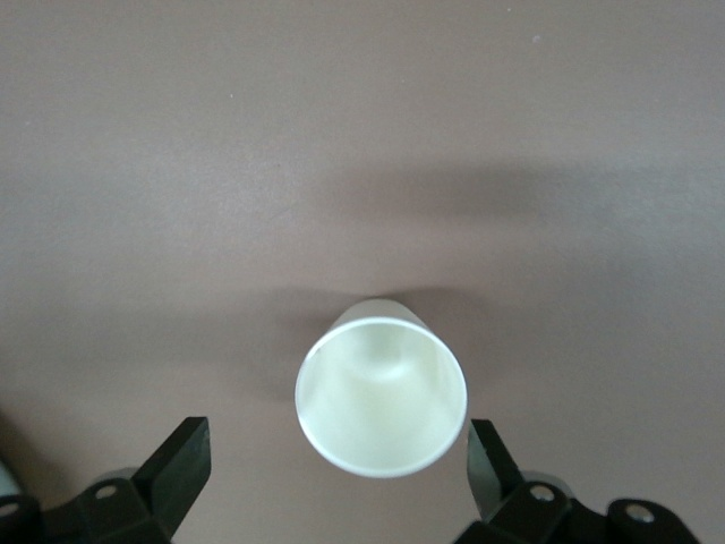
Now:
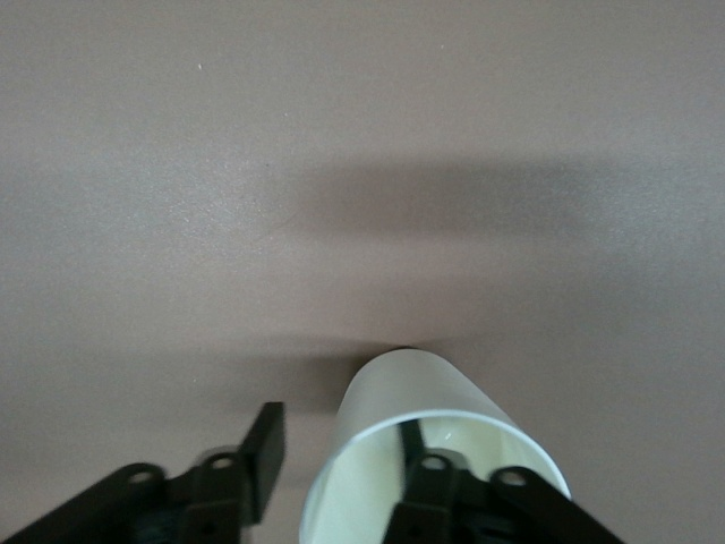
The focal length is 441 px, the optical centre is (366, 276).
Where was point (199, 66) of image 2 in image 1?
[231, 95]
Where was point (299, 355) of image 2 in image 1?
[300, 303]
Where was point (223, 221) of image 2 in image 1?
[247, 205]
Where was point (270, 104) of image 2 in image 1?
[281, 122]
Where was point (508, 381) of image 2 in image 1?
[454, 325]
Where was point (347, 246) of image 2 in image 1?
[335, 224]
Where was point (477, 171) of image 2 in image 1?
[430, 170]
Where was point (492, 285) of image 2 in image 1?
[441, 253]
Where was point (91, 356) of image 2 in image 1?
[151, 302]
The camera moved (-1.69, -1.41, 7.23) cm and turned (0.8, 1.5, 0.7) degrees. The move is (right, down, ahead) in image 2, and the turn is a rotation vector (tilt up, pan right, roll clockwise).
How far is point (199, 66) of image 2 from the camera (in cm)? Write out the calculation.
In image 1: (231, 95)
Lens distortion: small
Corrected for the turn = (231, 95) rotated by (-0.8, -1.5, -0.7) degrees = (217, 102)
Disparity in y = 102 − 66 = 36 px
Pixels from centre = 102 − 276 = -174 px
Depth = (focal length × move down − pixels from centre × move ahead) ÷ disparity = (441 × (-1.41) − (-174) × 7.23) ÷ 36 = (-621.81 − (-1258.02)) ÷ 36 = 636.21 ÷ 36 = 17.7 cm
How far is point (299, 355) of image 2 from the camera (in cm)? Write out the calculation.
In image 1: (300, 303)
Lens distortion: small
Corrected for the turn = (300, 303) rotated by (-0.8, -1.5, -0.7) degrees = (288, 310)
Disparity in y = 310 − 355 = -45 px
Pixels from centre = 310 − 276 = 34 px
Depth = (focal length × move down − pixels from centre × move ahead) ÷ disparity = (441 × (-1.41) − 34 × 7.23) ÷ (-45) = (-621.81 − 245.82) ÷ (-45) = -867.63 ÷ (-45) = 19.3 cm
